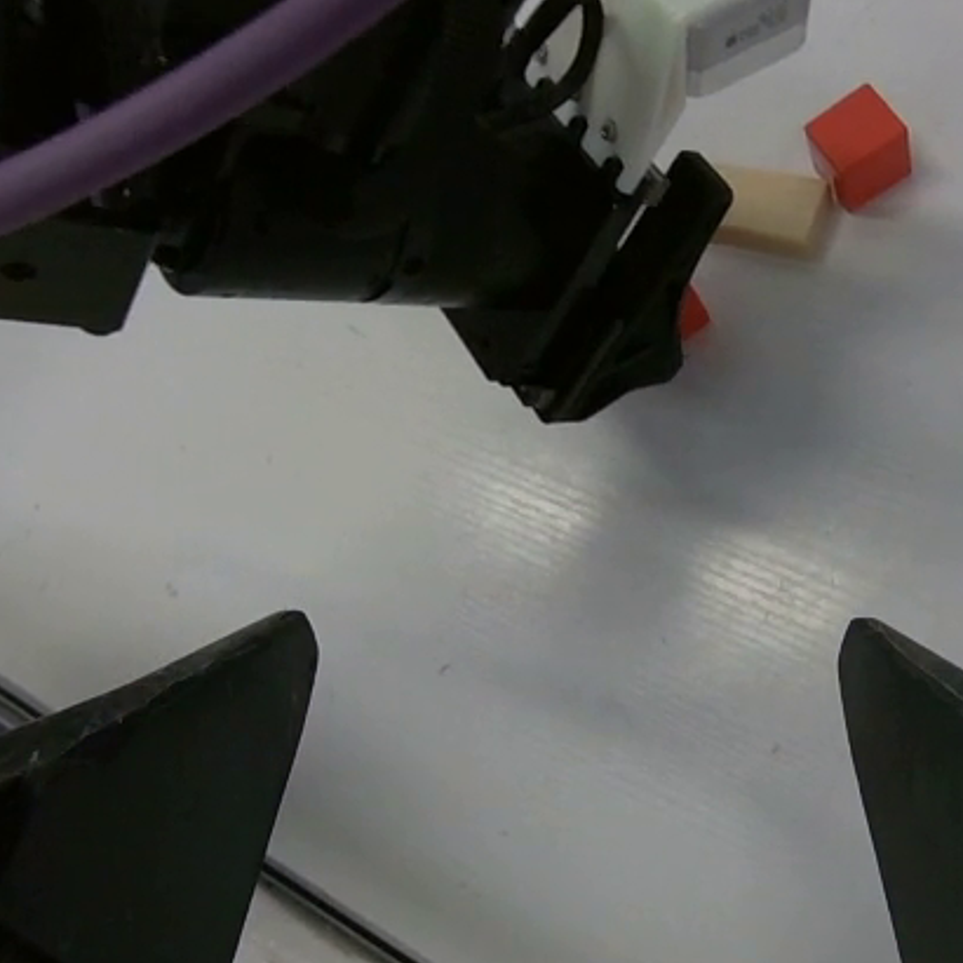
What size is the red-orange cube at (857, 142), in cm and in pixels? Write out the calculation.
Actual size: about 3.9 cm
Edge pixels: (834, 107), (889, 189)
Size in pixels = sqrt((889 - 834)^2 + (189 - 107)^2) = 99 px
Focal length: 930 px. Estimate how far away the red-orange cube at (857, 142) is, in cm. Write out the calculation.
Distance = focal length * actual size / size in pixels = 930 * 3.9 / 99 = 36.6 cm
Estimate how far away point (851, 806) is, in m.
0.327
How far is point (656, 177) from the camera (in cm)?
26.4
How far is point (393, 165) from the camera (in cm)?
21.3
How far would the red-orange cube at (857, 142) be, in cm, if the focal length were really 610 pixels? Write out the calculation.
Distance = focal length * actual size / size in pixels = 610 * 3.9 / 99 = 24.0 cm
